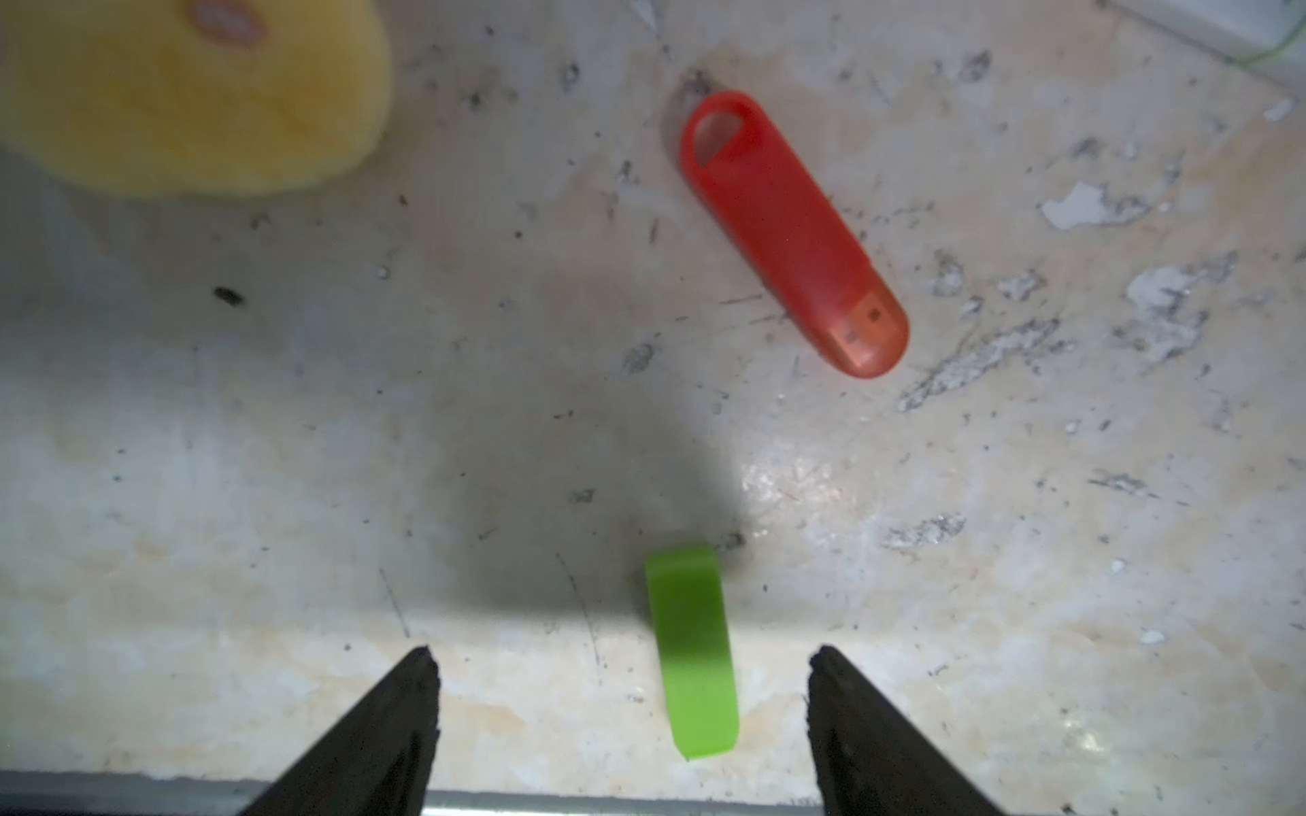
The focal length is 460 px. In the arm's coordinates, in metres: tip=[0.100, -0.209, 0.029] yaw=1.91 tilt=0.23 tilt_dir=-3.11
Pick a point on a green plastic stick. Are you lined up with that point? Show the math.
Green plastic stick: pixel (682, 573)
Where the gripper would land: (635, 592)
Error right in the picture: about 0.012 m
Error up in the picture: about 0.009 m
Picture right, in the arm's axes = (cos(yaw), sin(yaw)) = (cos(1.91), sin(1.91)) = (-0.333, 0.943)
Picture up, in the arm's axes = (-sin(yaw), cos(yaw)) = (-0.943, -0.333)
Move = error right * picture right + error up * picture up = 0.012 * (-0.333, 0.943) + 0.009 * (-0.943, -0.333) = (-0.012, 0.008) m
Target = tip + move = (0.100, -0.209) + (-0.012, 0.008) = (0.088, -0.201) m
Length of the move = sqrt((-0.012)^2 + 0.008^2) = 0.014 m
Lined up (within 0.02 m)? 0.014 < 0.02, so yes
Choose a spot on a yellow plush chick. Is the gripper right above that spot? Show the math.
Yellow plush chick: pixel (228, 97)
Where the gripper would land: (635, 592)
Error right in the picture: about -0.061 m
Error up in the picture: about 0.098 m
Picture right, in the arm's axes = (cos(yaw), sin(yaw)) = (cos(1.91), sin(1.91)) = (-0.333, 0.943)
Picture up, in the arm's axes = (-sin(yaw), cos(yaw)) = (-0.943, -0.333)
Move = error right * picture right + error up * picture up = -0.061 * (-0.333, 0.943) + 0.098 * (-0.943, -0.333) = (-0.072, -0.090) m
Target = tip + move = (0.100, -0.209) + (-0.072, -0.090) = (0.028, -0.299) m
Length of the move = sqrt((-0.072)^2 + (-0.090)^2) = 0.115 m
Lined up (within 0.02 m)? 0.115 >= 0.02, so no
